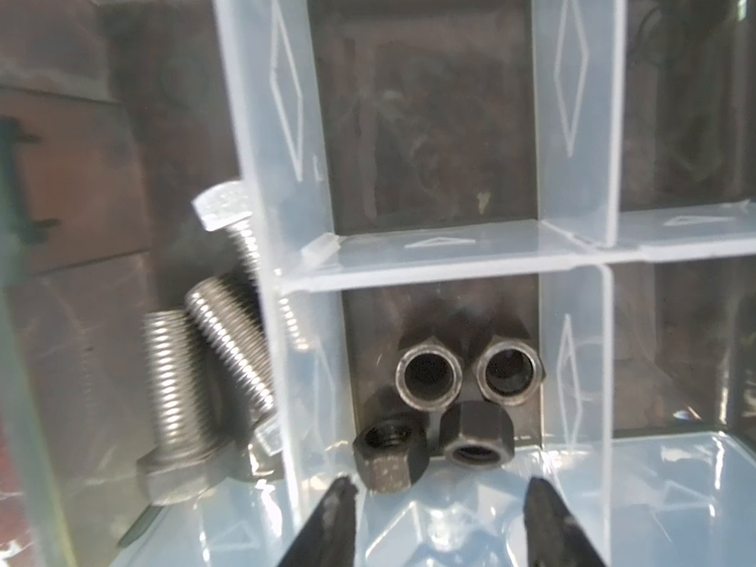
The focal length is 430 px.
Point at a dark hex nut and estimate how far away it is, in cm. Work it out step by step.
Pixel: (478, 426)
Opposite edges: (439, 434), (514, 434)
Apparent size = 514 − 439 = 75 px
True size ≈ 2.3 cm
Depth = focal length × true size ÷ apparent size = 430 × 2.3 ÷ 75 = 13.2 cm
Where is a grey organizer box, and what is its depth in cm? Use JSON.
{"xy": [726, 539], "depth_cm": 10.5}
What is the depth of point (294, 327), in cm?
8.7
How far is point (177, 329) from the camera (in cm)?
12.4
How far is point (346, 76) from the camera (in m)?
0.125
